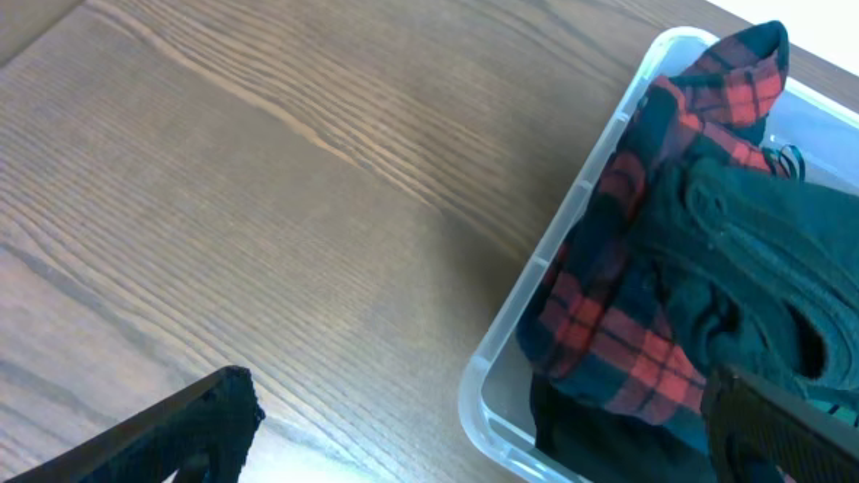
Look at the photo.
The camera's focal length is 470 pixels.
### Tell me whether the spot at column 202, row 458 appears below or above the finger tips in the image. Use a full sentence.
In the image, the spot at column 202, row 458 is below the finger tips.

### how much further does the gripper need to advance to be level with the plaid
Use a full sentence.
The approach-axis offset between the TCP and the plaid is 4.6 inches.

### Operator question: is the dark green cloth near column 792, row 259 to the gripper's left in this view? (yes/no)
No.

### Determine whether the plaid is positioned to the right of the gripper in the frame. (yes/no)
Yes.

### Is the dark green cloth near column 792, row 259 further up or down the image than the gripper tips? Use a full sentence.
In the image, the dark green cloth near column 792, row 259 appears further up.

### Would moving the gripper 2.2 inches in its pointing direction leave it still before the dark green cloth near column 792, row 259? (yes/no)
Yes.

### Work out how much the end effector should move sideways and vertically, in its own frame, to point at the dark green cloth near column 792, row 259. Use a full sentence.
The sideways and vertical offset from the gripper's axis to the dark green cloth near column 792, row 259 is 5.8 inches right and 1.4 inches down.

